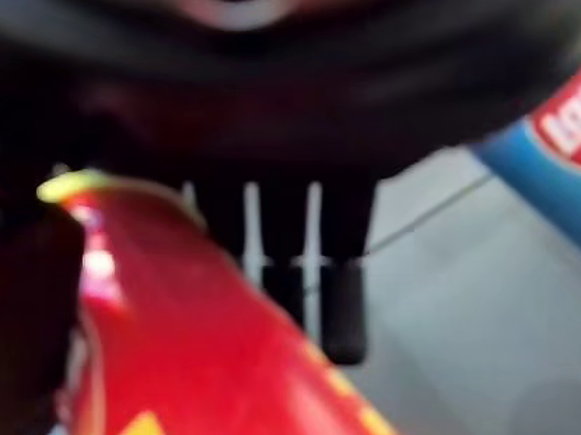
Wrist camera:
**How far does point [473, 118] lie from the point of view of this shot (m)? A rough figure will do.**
0.06

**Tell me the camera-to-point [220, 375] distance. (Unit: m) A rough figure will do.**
0.07

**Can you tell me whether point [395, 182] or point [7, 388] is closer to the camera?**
point [7, 388]

